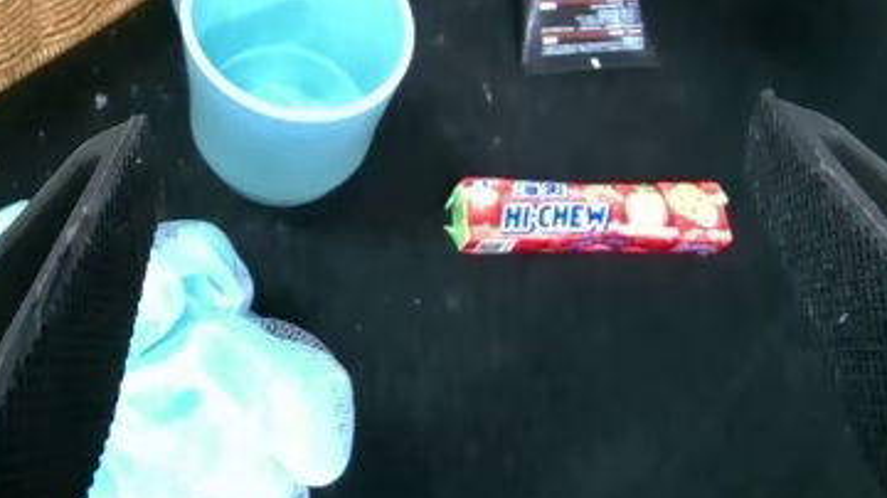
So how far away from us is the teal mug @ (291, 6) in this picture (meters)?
0.314 m
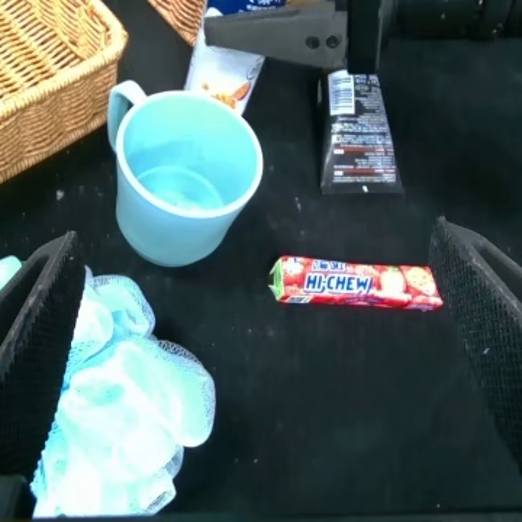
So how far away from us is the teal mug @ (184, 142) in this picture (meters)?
0.292 m
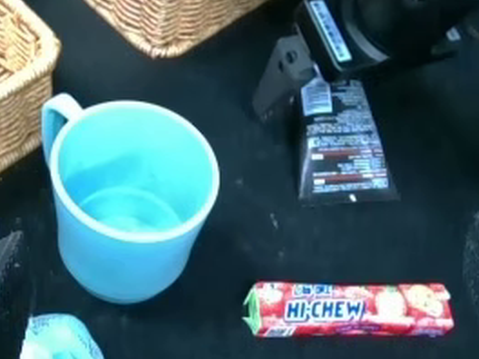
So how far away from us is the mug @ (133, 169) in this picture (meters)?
0.327 m
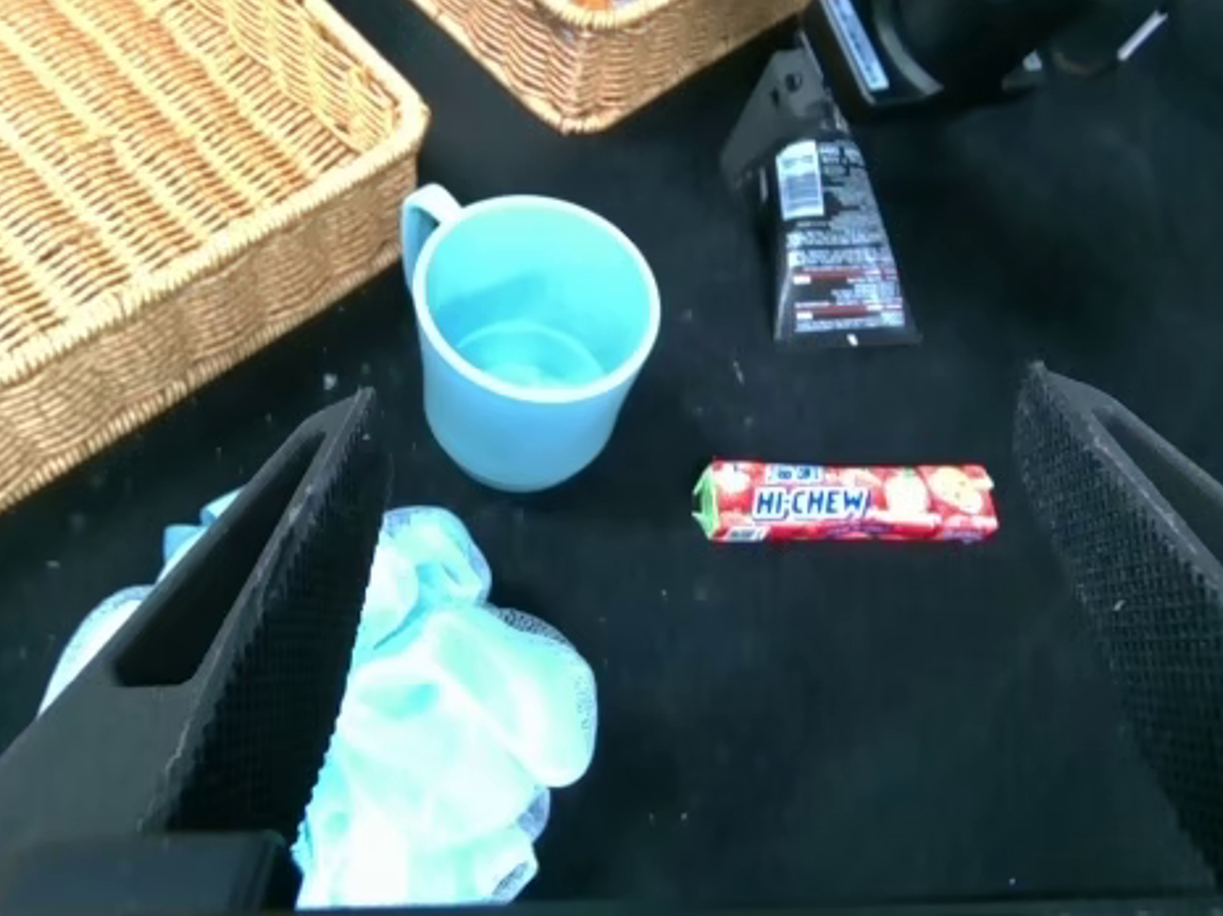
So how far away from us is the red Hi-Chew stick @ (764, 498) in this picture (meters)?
0.340 m
